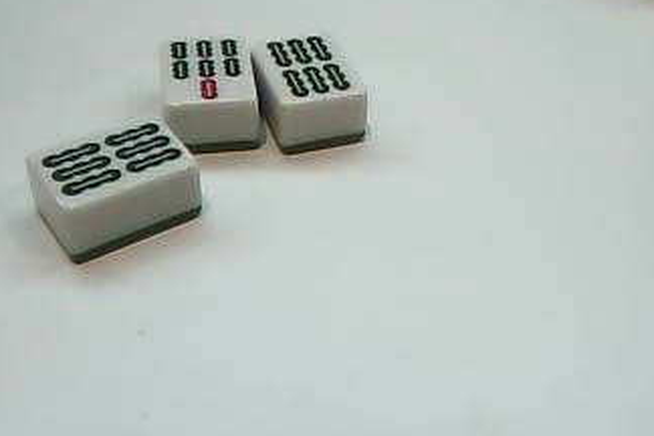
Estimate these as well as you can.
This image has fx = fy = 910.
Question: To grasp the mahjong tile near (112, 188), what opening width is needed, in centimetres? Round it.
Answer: 5

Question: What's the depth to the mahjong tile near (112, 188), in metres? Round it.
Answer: 0.27

